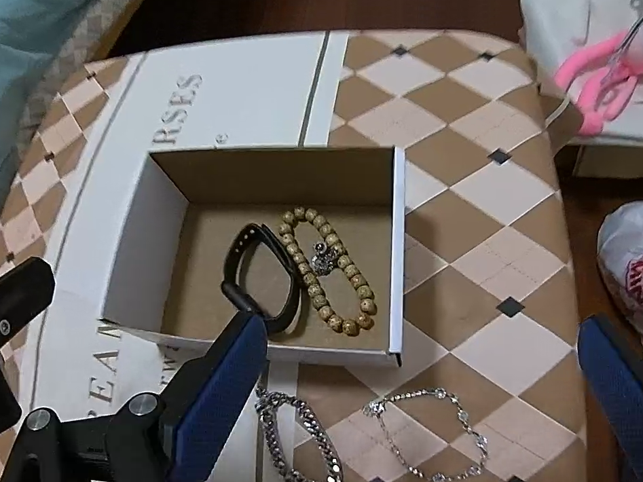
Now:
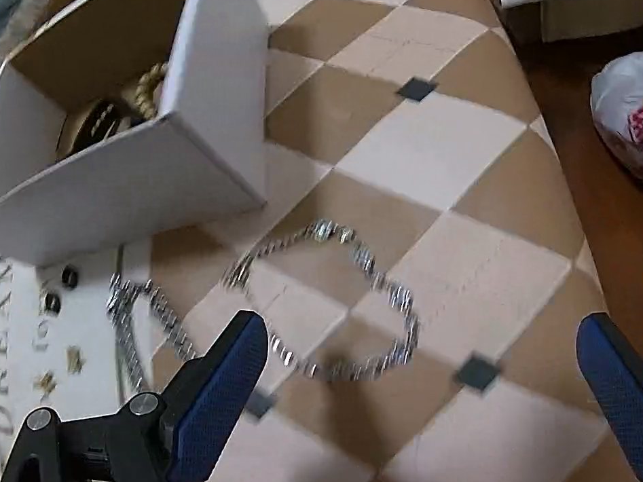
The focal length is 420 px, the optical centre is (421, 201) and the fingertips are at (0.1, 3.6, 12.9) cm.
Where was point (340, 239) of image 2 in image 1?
[450, 402]
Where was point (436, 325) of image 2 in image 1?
[497, 459]
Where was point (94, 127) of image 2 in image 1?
[238, 246]
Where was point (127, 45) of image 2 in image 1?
[280, 185]
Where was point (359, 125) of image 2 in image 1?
[470, 325]
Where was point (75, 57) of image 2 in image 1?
[224, 175]
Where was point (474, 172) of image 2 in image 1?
[536, 376]
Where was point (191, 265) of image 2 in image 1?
[334, 393]
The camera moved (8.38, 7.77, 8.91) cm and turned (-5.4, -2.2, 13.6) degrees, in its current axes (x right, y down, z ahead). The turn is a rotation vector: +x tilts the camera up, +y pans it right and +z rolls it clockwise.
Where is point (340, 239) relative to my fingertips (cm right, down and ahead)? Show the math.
In image 1: (450, 402)
Lens distortion: noticeable, but triangulation still works here
Without the rotation = (450, 402) rotated by (5.4, 2.2, -13.6) degrees = (505, 343)
Parallax in x = 505 - 340 = 165 px
Pixels from centre = 505 - 421 = 84 px
Depth = (focal length * move right - pixels from centre * move ahead) / parallax = (420 * 8.38 - 84 * 8.91) / 165 = (3519.6 - 748.44) / 165 = 2771.16 / 165 = 16.8 cm
Right of the camera = (x - centre x) * depth / focal length = (340 - 421) * 16.8 / 420 = -3.2 cm
Down from the camera = (y - centre y) * depth / focal length = (239 - 201) * 16.8 / 420 = 1.5 cm
From the fingertips = (right, down, depth) - fingertips = (-3.2, 1.5, 16.8) - (0.1, 3.6, 12.9) = (-3.3, -2.1, 3.9) cm
If I closed now, would that point be between the fingertips? no
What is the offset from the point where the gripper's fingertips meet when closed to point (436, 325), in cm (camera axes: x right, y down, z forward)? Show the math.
In image 1: (497, 459)
Lens distortion: too large to triangulate
Depth ~ 14.2 cm
Right of the camera = (x - centre x) * depth / focal length = (436 - 421) * 14.2 / 420 = 0.5 cm
Down from the camera = (y - centre y) * depth / focal length = (325 - 201) * 14.2 / 420 = 4.2 cm
From the fingertips = (right, down, depth) - fingertips = (0.5, 4.2, 14.2) - (0.1, 3.6, 12.9) = (0.4, 0.6, 1.3) cm
If I closed now, would that point be between the fingertips? maybe
